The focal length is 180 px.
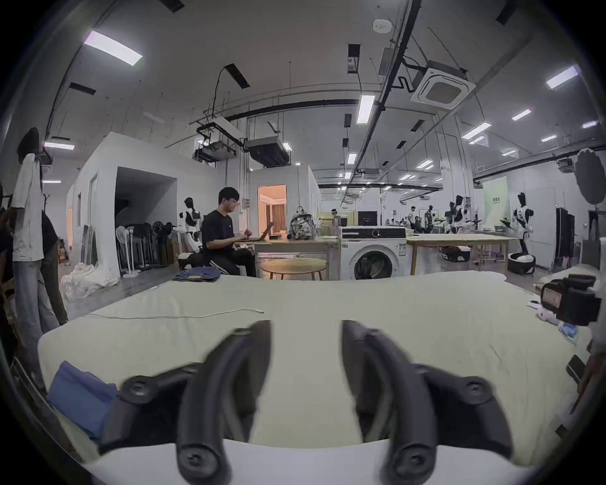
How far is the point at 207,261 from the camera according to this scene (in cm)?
160.7

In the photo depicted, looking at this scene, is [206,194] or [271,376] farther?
[206,194]

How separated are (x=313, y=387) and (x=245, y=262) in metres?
1.850

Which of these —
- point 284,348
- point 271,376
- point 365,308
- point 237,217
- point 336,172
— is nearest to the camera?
point 271,376

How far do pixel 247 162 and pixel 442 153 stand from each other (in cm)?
747.3

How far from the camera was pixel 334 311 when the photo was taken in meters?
0.614

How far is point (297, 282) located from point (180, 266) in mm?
3456

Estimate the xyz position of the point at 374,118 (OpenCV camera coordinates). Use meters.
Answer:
(1.834, -3.210, 3.671)

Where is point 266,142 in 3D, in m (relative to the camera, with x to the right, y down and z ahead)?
(-1.107, -3.005, 4.794)

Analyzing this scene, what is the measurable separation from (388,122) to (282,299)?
8.085 metres

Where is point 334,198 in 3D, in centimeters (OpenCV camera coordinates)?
(147.8, -211.7, 834.5)

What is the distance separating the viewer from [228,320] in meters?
0.533

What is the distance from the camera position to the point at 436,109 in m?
4.134

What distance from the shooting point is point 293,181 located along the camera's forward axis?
20.696ft

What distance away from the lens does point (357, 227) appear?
146.6 cm

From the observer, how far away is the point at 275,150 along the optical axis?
16.843ft

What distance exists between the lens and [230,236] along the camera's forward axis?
180.4 cm

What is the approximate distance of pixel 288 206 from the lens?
6.477 m

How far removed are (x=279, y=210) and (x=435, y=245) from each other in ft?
20.037

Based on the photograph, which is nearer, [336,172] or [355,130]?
[355,130]

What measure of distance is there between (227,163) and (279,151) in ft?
6.917

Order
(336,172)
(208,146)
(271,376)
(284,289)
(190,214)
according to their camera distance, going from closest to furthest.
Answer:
1. (271,376)
2. (284,289)
3. (190,214)
4. (208,146)
5. (336,172)

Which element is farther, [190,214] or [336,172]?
[336,172]
